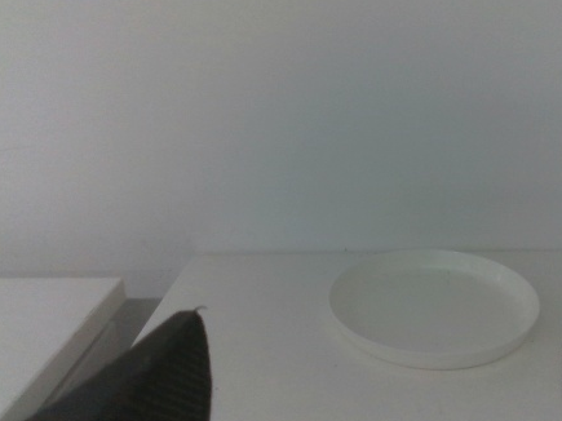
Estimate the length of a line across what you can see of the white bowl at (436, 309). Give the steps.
Real size ≈ 18.0 cm
Opposite edges: (331, 309), (538, 309)
Size in pixels = 538 - 331 = 207 px
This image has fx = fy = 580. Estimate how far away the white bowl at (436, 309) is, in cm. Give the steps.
Depth = focal length · real size / size in pixels = 580 · 18.0 / 207 = 50.4 cm
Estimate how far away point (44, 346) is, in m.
0.490
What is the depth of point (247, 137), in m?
0.618
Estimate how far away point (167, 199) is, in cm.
64.3
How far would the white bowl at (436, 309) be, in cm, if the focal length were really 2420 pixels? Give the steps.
Depth = focal length · real size / size in pixels = 2420 · 18.0 / 207 = 210.4 cm
